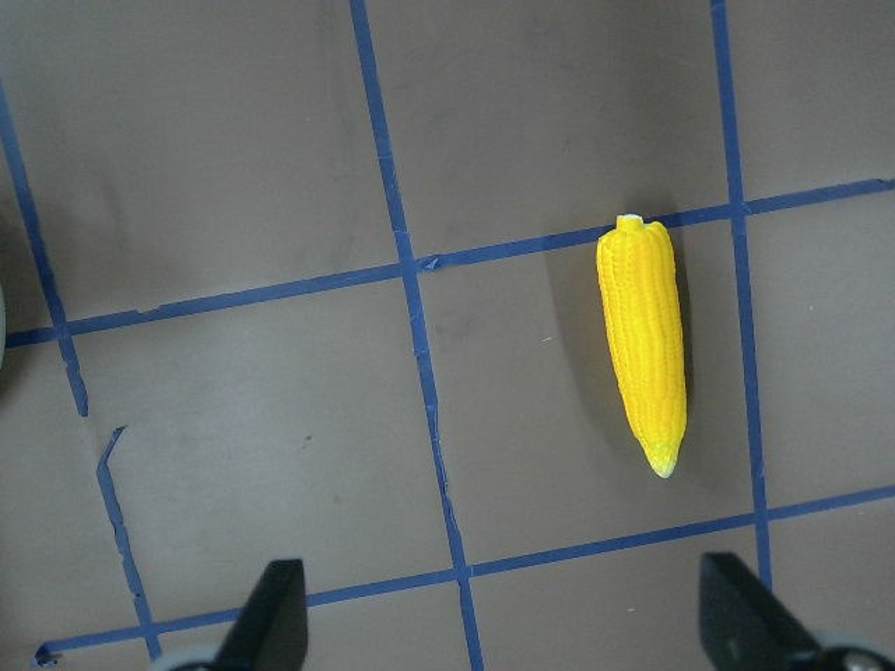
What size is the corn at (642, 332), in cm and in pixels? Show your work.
Physical size: about 18.8 cm
Edge pixels: (629, 214), (659, 473)
Apparent size = sqrt((659 - 629)^2 + (473 - 214)^2) = 261 px
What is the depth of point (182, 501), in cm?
48.7
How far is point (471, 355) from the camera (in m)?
0.476
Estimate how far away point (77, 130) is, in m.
0.431
